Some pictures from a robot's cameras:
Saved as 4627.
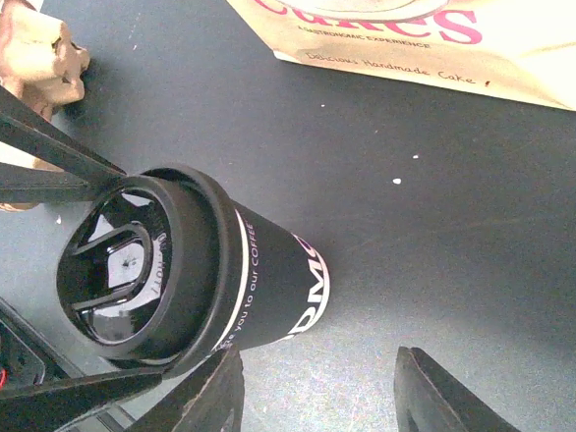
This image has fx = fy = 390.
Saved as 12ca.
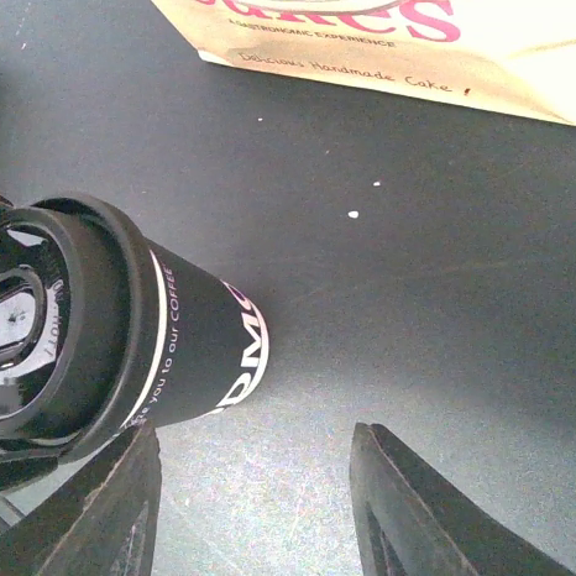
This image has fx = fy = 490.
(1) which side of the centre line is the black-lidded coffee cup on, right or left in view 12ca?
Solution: left
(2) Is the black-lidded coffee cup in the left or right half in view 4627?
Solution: left
